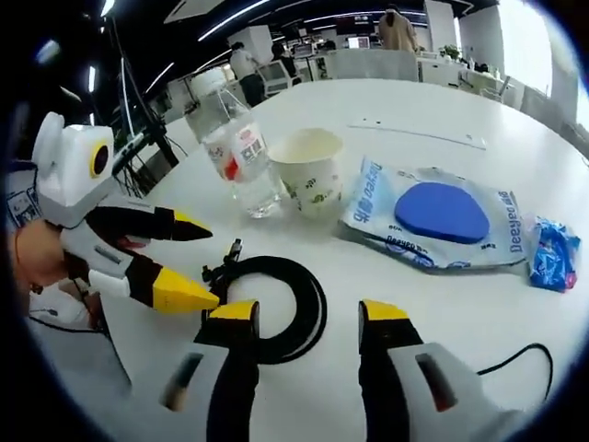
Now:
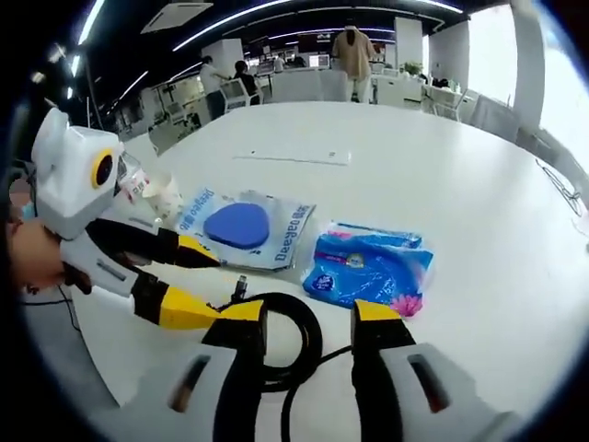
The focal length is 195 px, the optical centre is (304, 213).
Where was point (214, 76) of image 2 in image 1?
[250, 61]
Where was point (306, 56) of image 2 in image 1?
[343, 39]
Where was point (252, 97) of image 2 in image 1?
[294, 78]
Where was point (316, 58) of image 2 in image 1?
[355, 40]
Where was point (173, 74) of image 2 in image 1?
[200, 64]
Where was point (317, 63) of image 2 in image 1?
[357, 45]
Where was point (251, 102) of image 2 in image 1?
[293, 83]
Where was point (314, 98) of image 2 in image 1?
[385, 77]
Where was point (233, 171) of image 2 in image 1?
[371, 142]
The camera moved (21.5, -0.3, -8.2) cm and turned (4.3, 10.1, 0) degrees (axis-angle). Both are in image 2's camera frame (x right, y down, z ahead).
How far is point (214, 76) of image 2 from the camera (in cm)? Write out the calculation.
Same point in image 1: (250, 61)
Lens distortion: too large to triangulate
Depth ≈ 264.5 cm
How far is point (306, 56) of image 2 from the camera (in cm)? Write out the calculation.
Same point in image 1: (343, 39)
Lens distortion: too large to triangulate
Depth ≈ 248.8 cm
